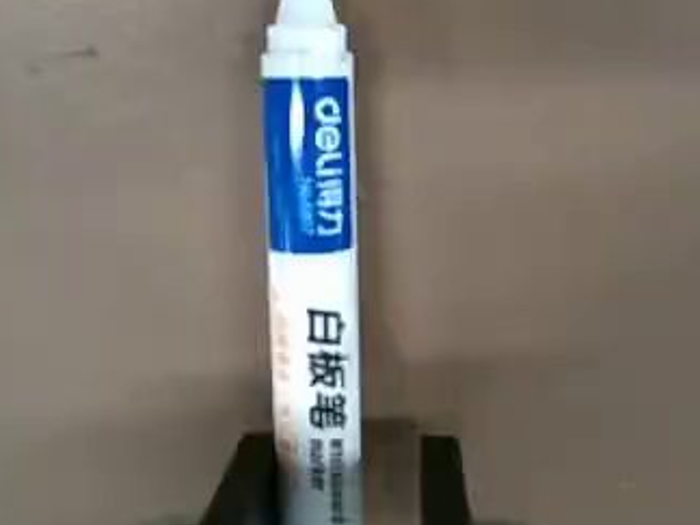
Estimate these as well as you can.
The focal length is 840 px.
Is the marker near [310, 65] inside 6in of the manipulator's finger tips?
Yes
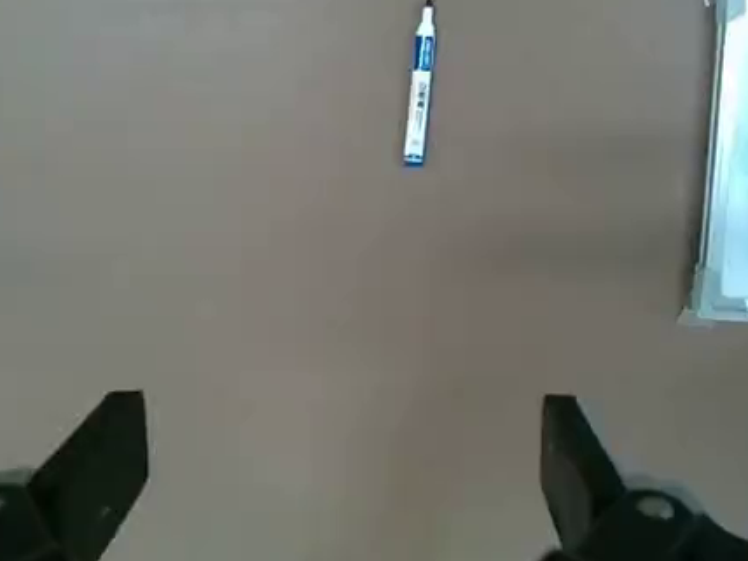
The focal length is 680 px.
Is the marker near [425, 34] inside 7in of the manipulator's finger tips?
No
